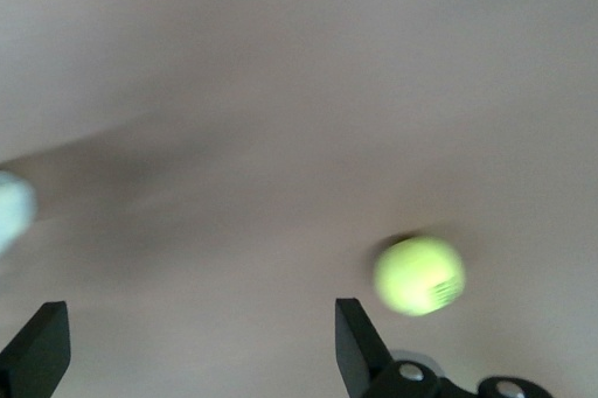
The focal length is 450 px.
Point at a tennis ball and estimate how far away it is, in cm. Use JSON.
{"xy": [418, 278], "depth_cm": 39.7}
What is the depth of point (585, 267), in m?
0.439
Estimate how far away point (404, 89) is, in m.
0.379
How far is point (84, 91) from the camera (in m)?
0.407
